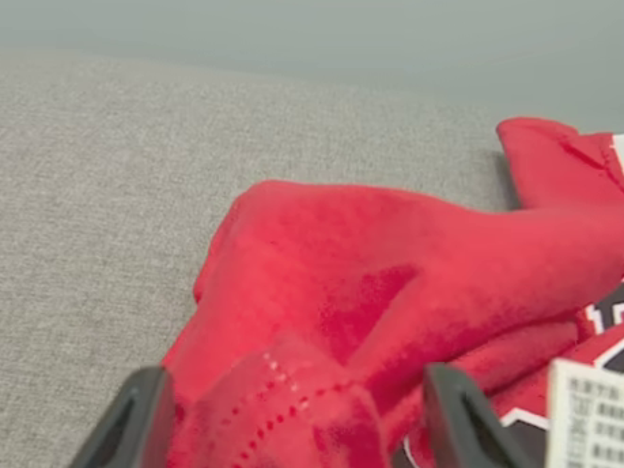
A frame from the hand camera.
- What's the range from the camera to point (411,297)? Roughly is fine.
- The distance from the camera to point (411,297) comes out to 14 centimeters.
- Looking at this photo, what's the depth of point (161,178)? Roughly is fine.
- From where the picture was taken, point (161,178) is about 27 centimeters away.
- Depth reading at point (616,333)? Roughly is fine.
- Point (616,333) has a depth from the camera of 17 centimeters.
- Which is at a greater distance from the camera, point (500,272) or point (140,64)?
- When point (500,272) and point (140,64) are compared by camera distance, the farther is point (140,64).
